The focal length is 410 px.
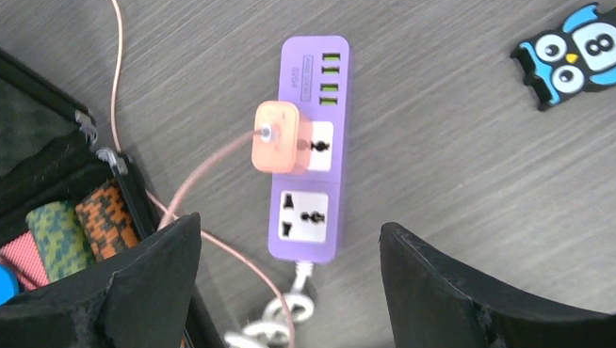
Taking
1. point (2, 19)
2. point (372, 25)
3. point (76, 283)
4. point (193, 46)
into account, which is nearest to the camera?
point (76, 283)

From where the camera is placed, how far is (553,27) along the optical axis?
0.938 feet

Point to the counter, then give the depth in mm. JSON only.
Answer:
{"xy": [498, 192], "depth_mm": 286}

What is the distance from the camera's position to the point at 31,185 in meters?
0.323

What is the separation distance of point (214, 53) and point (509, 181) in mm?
248

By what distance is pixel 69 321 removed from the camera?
63mm

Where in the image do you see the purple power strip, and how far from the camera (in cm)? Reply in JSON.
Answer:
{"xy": [307, 211], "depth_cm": 28.2}

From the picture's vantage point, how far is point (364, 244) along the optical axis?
30.2 cm

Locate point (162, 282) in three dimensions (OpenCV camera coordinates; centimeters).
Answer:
(-3.9, 2.9, 10.7)

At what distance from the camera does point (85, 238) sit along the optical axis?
31.8 cm

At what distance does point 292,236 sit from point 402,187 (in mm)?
88

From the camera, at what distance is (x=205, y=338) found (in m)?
0.316

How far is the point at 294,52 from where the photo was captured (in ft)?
0.954

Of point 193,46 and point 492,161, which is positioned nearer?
point 492,161

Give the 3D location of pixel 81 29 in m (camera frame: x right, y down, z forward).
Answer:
(-0.209, -0.133, 0.370)

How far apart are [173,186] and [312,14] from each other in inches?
7.08

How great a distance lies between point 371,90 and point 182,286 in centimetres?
22.6

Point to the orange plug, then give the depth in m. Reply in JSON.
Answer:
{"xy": [277, 137], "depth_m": 0.245}

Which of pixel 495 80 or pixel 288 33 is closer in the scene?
pixel 495 80

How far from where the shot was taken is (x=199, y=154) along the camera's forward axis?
0.336 m
